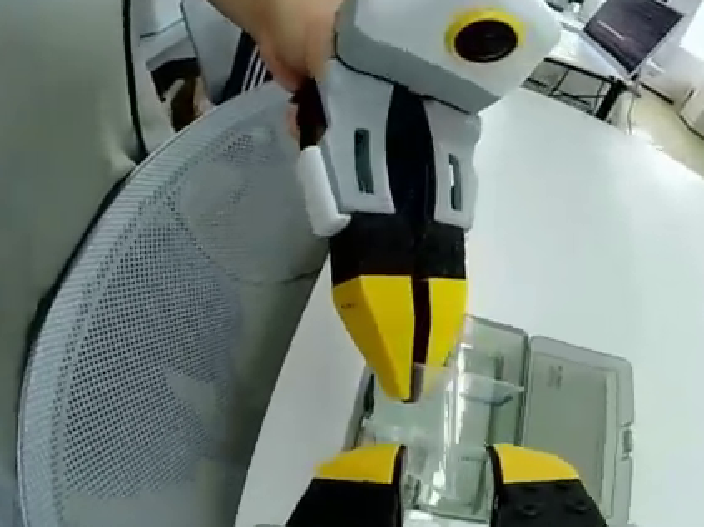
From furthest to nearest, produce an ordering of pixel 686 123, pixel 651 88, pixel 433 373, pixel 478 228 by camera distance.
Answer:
pixel 651 88 → pixel 686 123 → pixel 478 228 → pixel 433 373

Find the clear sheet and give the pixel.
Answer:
[431,384]

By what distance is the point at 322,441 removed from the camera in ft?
0.849

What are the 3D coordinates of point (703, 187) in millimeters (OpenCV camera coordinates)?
(839, -222, 526)

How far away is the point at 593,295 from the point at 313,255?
32.4cm

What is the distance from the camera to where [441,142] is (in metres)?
0.144

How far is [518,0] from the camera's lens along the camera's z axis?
0.083 metres

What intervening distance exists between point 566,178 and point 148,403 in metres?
0.597

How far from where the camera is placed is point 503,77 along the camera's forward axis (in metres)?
0.117

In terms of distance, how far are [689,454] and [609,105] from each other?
2.923 ft

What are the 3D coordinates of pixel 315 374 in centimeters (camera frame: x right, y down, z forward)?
(-3.4, 9.4, 29.2)

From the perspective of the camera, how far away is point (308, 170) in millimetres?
122

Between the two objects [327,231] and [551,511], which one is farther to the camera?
[327,231]

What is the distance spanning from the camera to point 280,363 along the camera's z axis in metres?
0.331

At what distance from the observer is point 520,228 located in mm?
392

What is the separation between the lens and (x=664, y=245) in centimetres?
39.4

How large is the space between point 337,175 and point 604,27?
1.021 metres

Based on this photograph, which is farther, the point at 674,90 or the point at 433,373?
the point at 674,90
